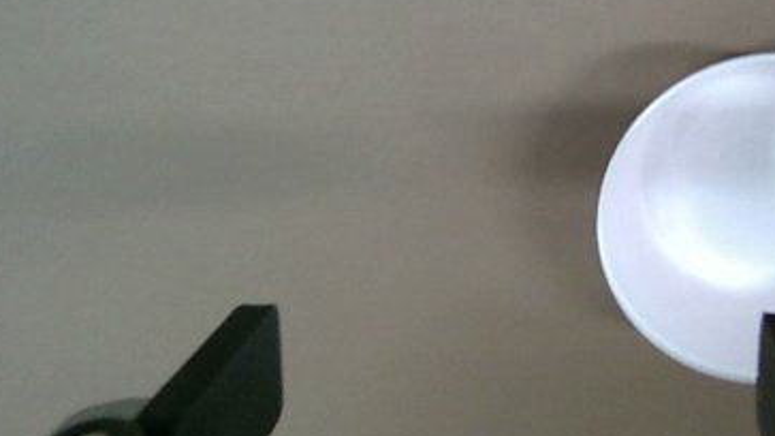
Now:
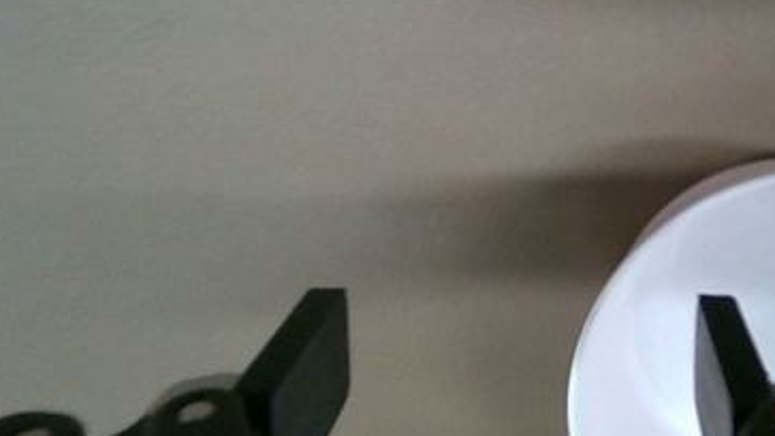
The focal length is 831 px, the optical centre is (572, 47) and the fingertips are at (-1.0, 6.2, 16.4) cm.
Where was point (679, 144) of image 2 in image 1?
[676, 47]
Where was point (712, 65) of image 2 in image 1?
out of view
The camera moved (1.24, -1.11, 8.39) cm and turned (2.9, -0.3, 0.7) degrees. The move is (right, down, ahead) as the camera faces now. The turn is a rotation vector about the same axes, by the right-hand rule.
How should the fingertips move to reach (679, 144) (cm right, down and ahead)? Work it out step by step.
In image 1: (676, 47)
Lens distortion: small
With the camera's turn undone = (676, 47) rotated by (-2.9, 0.3, -0.7) degrees = (681, 88)
Parallax in y = 88 − 144 = -56 px
Pixels from centre = 88 − 47 = 41 px
Depth = (focal length × move down − pixels from centre × move ahead) ÷ parallax = (831 × (-1.11) − 41 × 8.39) ÷ (-56) = (-922.41 − 343.99) ÷ (-56) = -1266.4 ÷ (-56) = 22.6 cm
Right of the camera = (x − centre x) × depth ÷ focal length = (679 − 572) × 22.6 ÷ 831 = 2.9 cm
Down from the camera = (y − centre y) × depth ÷ focal length = (144 − 47) × 22.6 ÷ 831 = 2.6 cm
From the fingertips = (right, down, depth) − fingertips = (2.9, 2.6, 22.6) − (-1.0, 6.2, 16.4) = (3.9, -3.6, 6.2) cm
Between the fingers? no
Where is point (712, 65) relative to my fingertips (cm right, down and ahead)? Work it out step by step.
In image 1: out of view, so can't triangulate
Estimated depth ≈ 22.2 cm
Right of the camera = (x − centre x) × depth ÷ focal length = (712 − 572) × 22.2 ÷ 831 = 3.7 cm
Down from the camera = (y − centre y) × depth ÷ focal length = (65 − 47) × 22.2 ÷ 831 = 0.5 cm
From the fingertips = (right, down, depth) − fingertips = (3.7, 0.5, 22.2) − (-1.0, 6.2, 16.4) = (4.7, -5.7, 5.8) cm
Between the fingers? no
